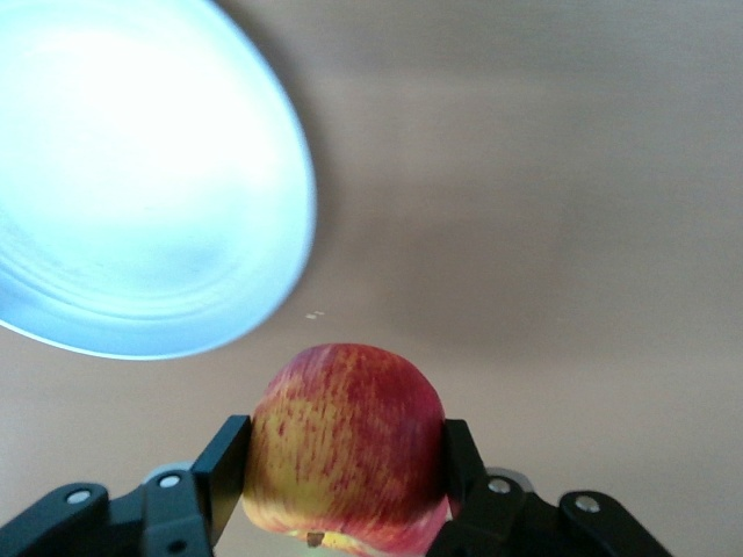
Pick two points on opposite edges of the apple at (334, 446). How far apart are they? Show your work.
Physical size ≈ 5.9 cm
Edge pixels: (251, 436), (441, 459)
Size in the image = √((441 − 251)² + (459 − 436)²) = 191 px
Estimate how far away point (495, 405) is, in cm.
32.9
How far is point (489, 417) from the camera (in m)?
0.336
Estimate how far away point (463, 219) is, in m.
0.244
